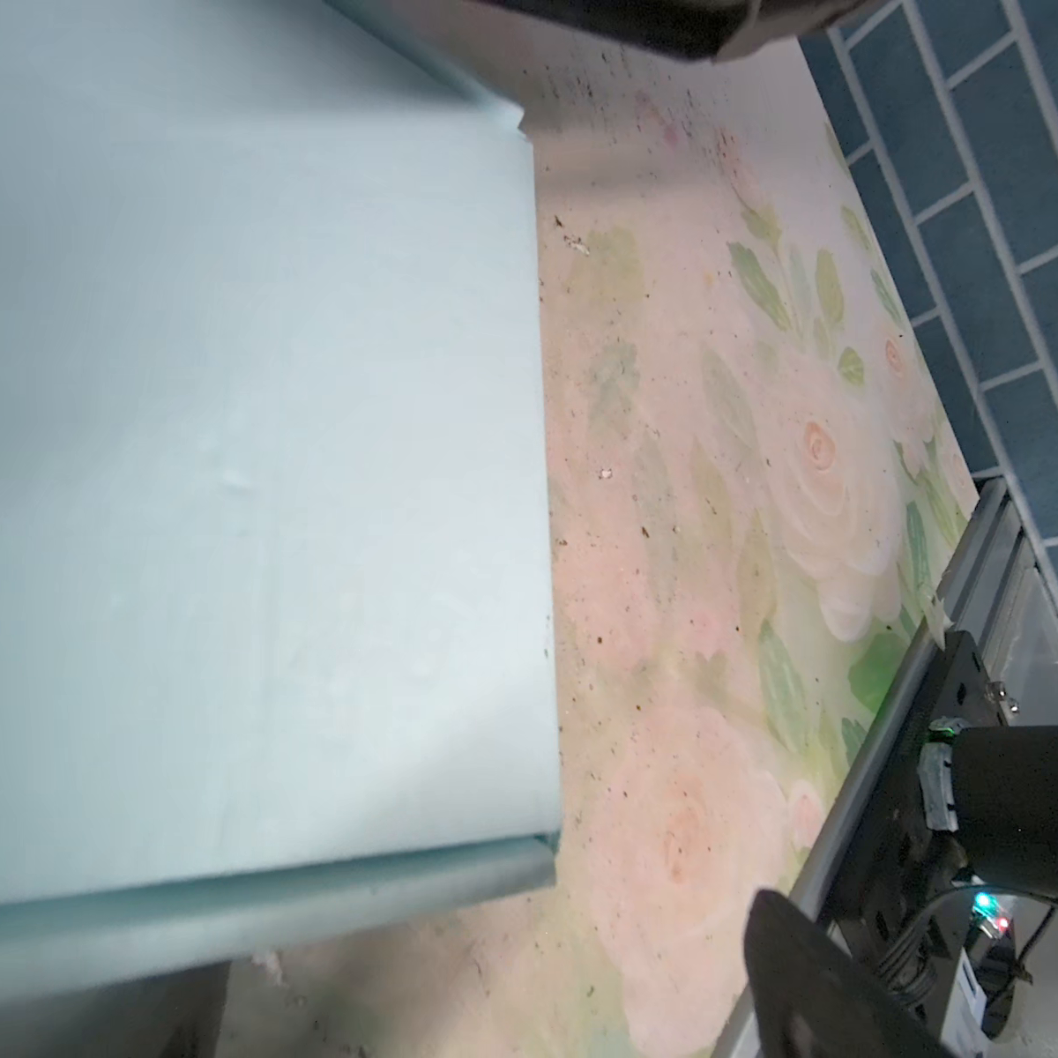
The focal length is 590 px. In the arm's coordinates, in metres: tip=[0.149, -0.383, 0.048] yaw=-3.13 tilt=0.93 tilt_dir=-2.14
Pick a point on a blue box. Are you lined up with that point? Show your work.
Blue box: pixel (118, 459)
Spot straight below the gripper: (477, 922)
Gap right in the picture ≈ -0.056 m
Gap up in the picture ≈ 0.059 m
Picture right, in the arm's axes = (cos(yaw), sin(yaw)) = (cos(-3.13), sin(-3.13)) = (-1.000, -0.012)
Picture up, in the arm's axes = (-sin(yaw), cos(yaw)) = (0.012, -1.000)
Move = gap right × picture right + gap up × picture up = -0.056 × (-1.000, -0.012) + 0.059 × (0.012, -1.000) = (0.057, -0.058) m
Target = tip + move = (0.149, -0.383) + (0.057, -0.058) = (0.206, -0.441) m
Distance to move = √(0.057² + (-0.058)²) = 0.081 m
Lined up (within 0.02 m)? 0.081 ≥ 0.02, so no
